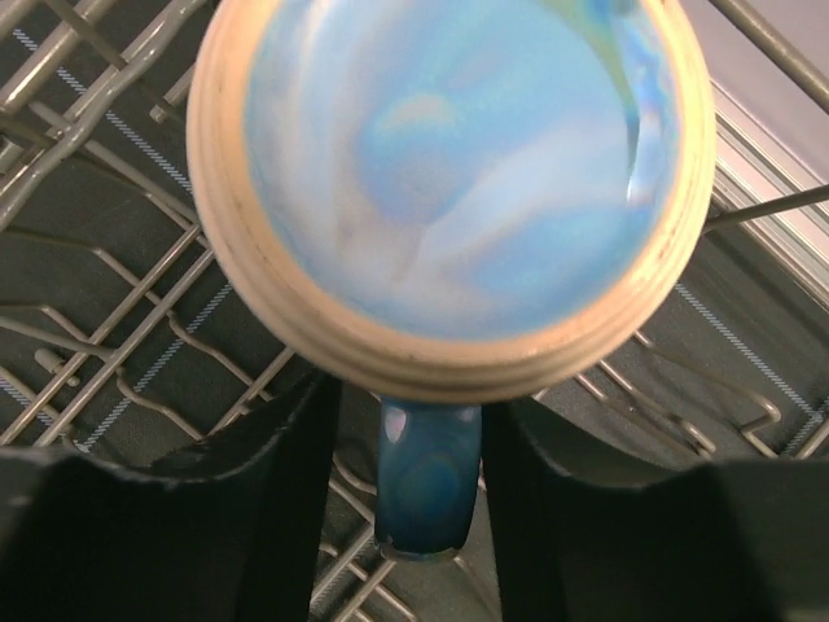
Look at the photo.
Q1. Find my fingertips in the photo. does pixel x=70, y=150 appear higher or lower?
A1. higher

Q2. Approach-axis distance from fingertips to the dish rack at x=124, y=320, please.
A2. 3cm

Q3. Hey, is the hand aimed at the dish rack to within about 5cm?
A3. no

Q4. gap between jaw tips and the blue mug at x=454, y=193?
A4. 7cm

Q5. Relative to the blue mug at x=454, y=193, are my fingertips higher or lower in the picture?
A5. lower

